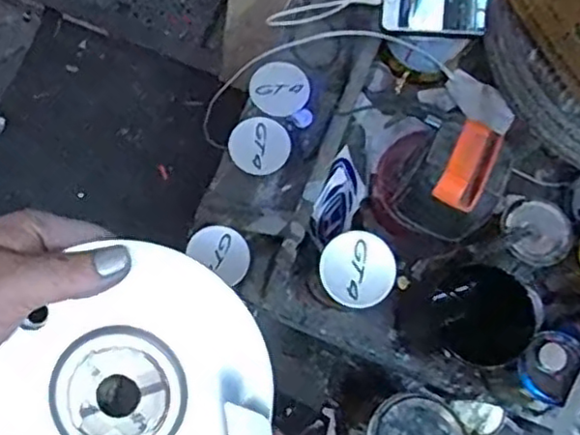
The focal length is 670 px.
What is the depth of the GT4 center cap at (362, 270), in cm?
67.6
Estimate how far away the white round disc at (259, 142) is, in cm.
83.8
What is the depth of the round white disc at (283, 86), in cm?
86.2
